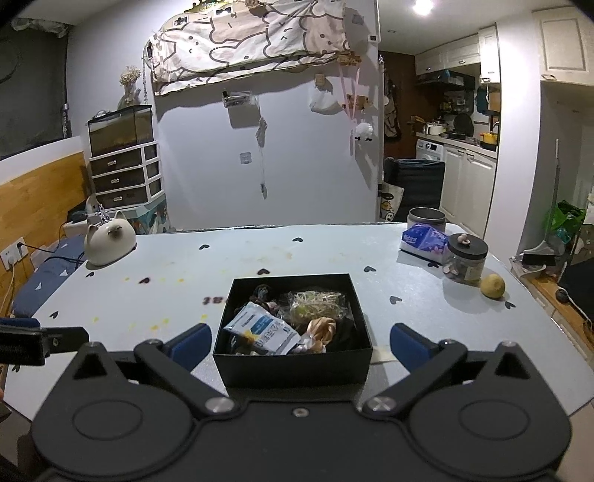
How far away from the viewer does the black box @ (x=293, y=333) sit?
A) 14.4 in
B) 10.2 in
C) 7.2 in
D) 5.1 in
A)
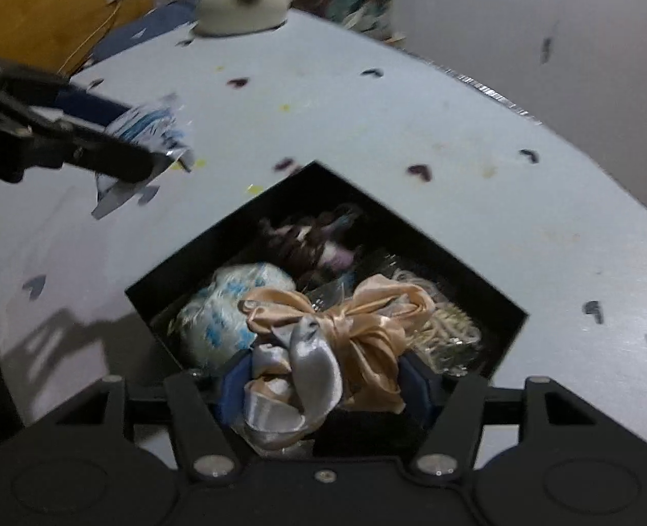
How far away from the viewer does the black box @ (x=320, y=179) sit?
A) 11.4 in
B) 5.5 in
A)
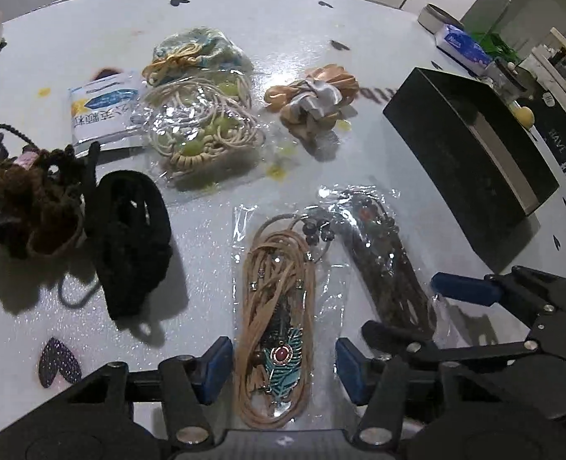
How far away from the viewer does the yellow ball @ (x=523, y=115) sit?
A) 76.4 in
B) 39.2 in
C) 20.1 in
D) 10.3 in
C)
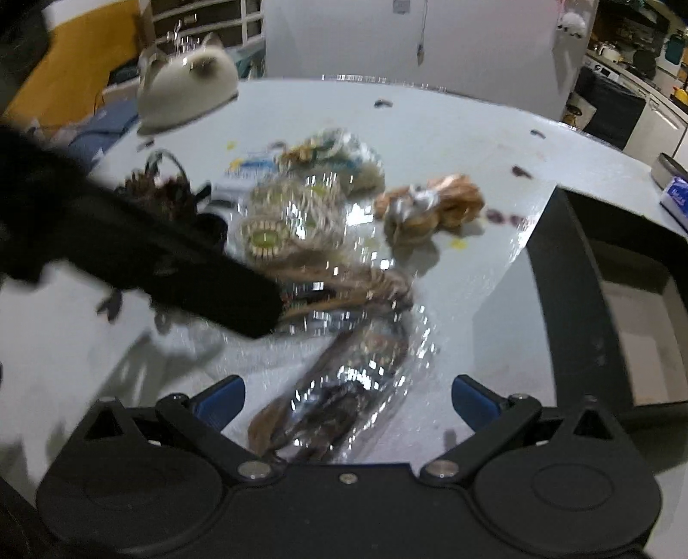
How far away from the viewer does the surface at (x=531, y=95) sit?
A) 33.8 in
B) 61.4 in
A)
